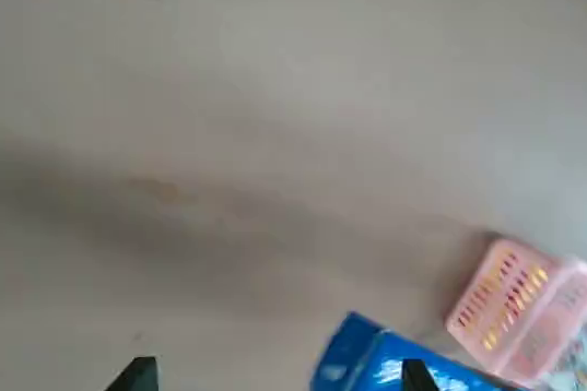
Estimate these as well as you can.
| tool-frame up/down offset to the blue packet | Down: 2.6 centimetres. |
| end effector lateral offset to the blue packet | Right: 3.0 centimetres. |
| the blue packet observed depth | 19.3 centimetres. |
